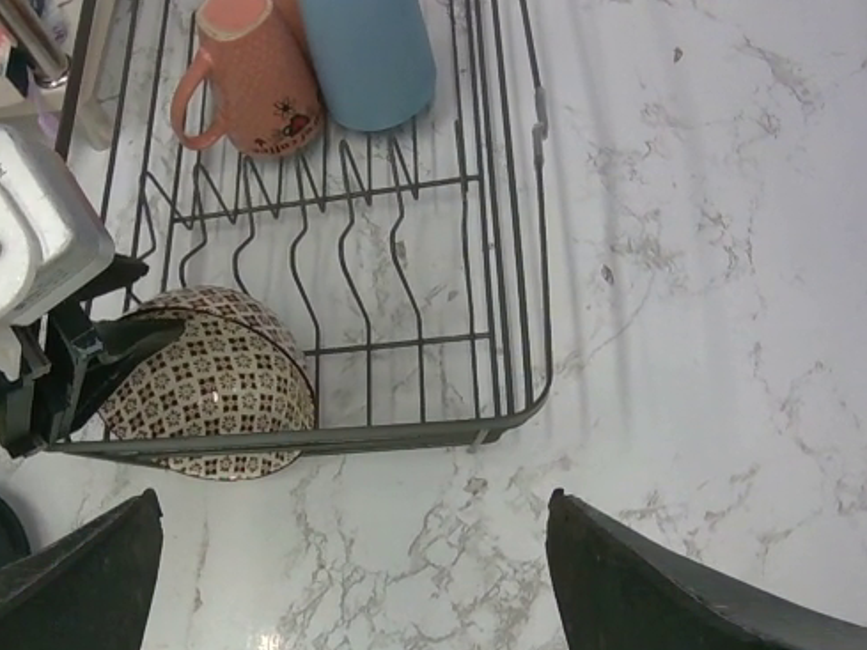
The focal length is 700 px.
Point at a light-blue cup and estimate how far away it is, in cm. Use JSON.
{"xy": [369, 43], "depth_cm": 39.8}
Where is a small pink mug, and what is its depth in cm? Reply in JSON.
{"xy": [266, 96], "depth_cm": 42.2}
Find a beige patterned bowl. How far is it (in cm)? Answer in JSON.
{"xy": [224, 379], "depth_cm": 36.8}
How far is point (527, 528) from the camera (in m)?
0.372
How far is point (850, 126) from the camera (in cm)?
41.5
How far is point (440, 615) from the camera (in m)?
0.366
